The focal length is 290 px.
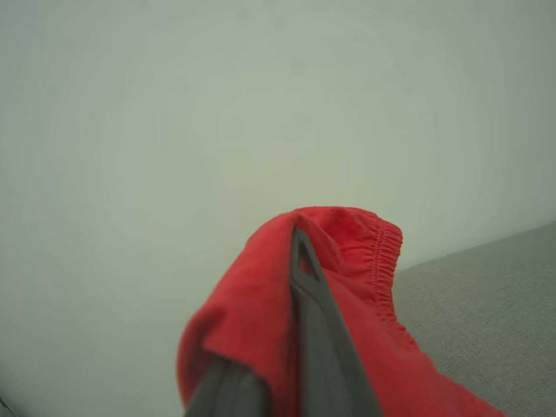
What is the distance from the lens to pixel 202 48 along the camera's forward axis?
0.482 meters

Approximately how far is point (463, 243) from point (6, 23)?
35.93 inches

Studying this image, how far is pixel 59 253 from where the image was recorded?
2.008ft

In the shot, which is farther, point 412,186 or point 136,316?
point 136,316

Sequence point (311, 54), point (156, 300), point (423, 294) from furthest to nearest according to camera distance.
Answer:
point (156, 300), point (311, 54), point (423, 294)

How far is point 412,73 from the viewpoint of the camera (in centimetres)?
46.3

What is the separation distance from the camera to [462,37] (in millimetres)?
441

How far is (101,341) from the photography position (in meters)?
0.664

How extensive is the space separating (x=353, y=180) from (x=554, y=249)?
319 mm

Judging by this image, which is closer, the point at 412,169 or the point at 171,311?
the point at 412,169

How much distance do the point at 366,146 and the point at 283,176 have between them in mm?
159

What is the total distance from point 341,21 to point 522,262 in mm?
452

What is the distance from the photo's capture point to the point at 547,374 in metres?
0.213

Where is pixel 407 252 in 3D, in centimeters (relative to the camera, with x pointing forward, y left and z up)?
(54.2, -26.1, -8.8)

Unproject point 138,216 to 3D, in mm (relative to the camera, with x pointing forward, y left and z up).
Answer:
(575, 274, -16)

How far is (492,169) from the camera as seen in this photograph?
0.490 m

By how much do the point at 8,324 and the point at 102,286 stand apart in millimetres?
290

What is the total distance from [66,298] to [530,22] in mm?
1042

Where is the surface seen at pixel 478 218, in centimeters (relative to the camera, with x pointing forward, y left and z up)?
(51.5, -39.0, -1.7)

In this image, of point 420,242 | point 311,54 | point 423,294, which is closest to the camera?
point 423,294

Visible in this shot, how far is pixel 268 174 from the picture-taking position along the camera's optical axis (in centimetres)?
53.0

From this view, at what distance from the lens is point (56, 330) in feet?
2.184

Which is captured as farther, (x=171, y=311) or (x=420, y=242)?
(x=171, y=311)
